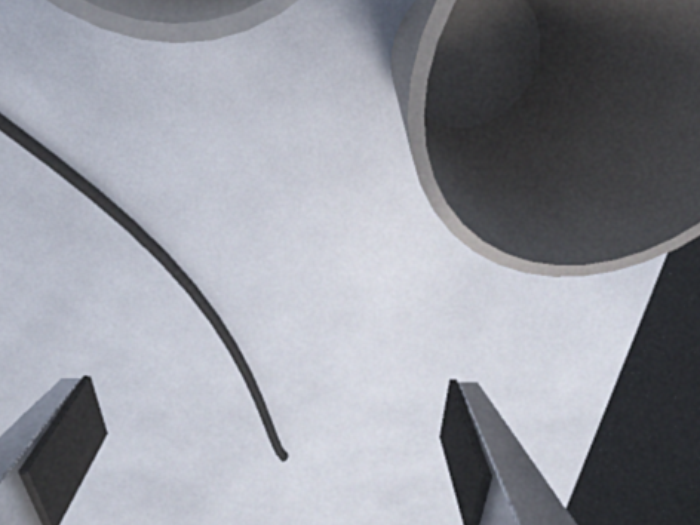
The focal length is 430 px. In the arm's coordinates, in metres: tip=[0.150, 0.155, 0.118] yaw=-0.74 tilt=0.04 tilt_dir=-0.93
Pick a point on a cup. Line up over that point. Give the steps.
Cup: pixel (605, 65)
Spot straight below the gripper: (290, 201)
Offset right in the picture ≈ 0.095 m
Offset up in the picture ≈ 0.057 m
Picture right, in the arm's axes = (cos(yaw), sin(yaw)) = (cos(-0.74), sin(-0.74)) = (0.738, -0.674)
Picture up, in the arm's axes = (-sin(yaw), cos(yaw)) = (0.674, 0.738)
Move = offset right · picture right + offset up · picture up = 0.095 · (0.738, -0.674) + 0.057 · (0.674, 0.738) = (0.109, -0.022) m
New position = tip + move = (0.150, 0.155) + (0.109, -0.022) = (0.259, 0.133) m
Length of the move = √(0.109² + (-0.022)²) = 0.111 m
Lined up before the move (within 0.02 m)? 0.111 ≥ 0.02, so no
